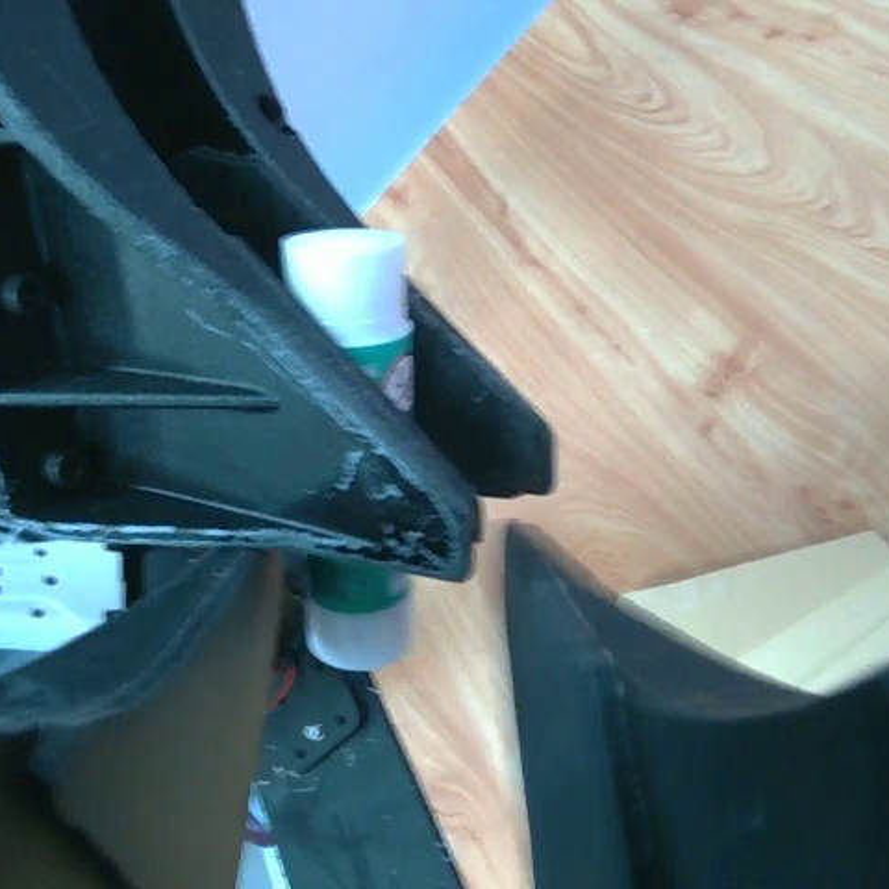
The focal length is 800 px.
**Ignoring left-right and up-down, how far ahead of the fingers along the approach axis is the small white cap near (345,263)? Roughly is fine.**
roughly 0.01 m

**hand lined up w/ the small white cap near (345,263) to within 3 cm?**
no

